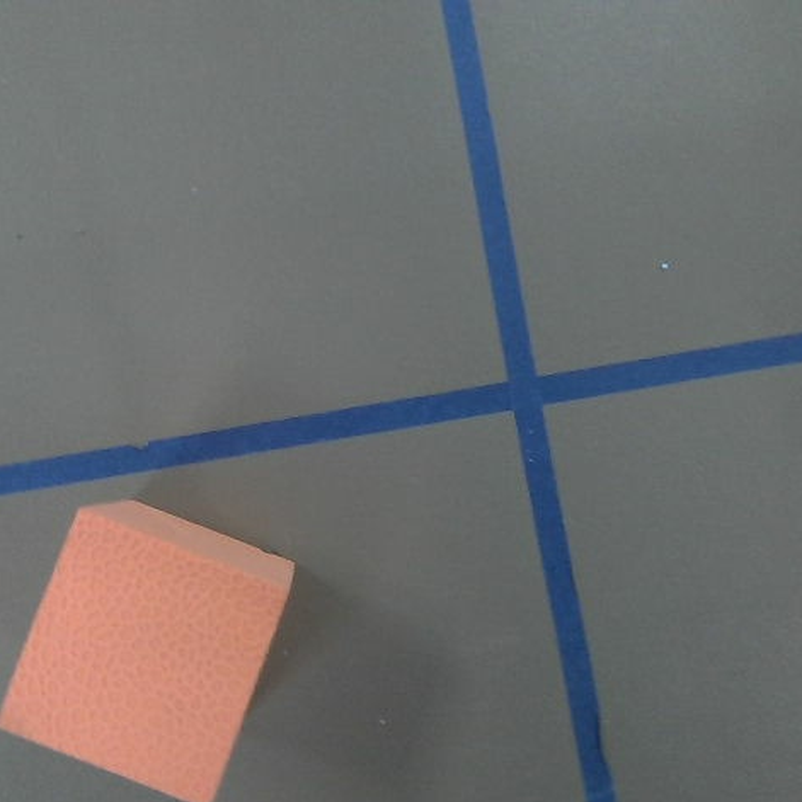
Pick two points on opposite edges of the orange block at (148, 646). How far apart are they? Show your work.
Physical size ≈ 6.0 cm
Edges: (39, 605), (254, 686)
Size in pixels = sqrt((254 - 39)^2 + (686 - 605)^2) = 230 px
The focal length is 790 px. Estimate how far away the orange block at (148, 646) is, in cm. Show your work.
Distance = focal length * physical size / size in pixels = 790 * 6.0 / 230 = 20.6 cm
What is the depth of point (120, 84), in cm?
27.7
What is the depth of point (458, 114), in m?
0.28
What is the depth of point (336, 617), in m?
0.27
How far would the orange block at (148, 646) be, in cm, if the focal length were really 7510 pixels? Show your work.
Distance = focal length * physical size / size in pixels = 7510 * 6.0 / 230 = 195.9 cm
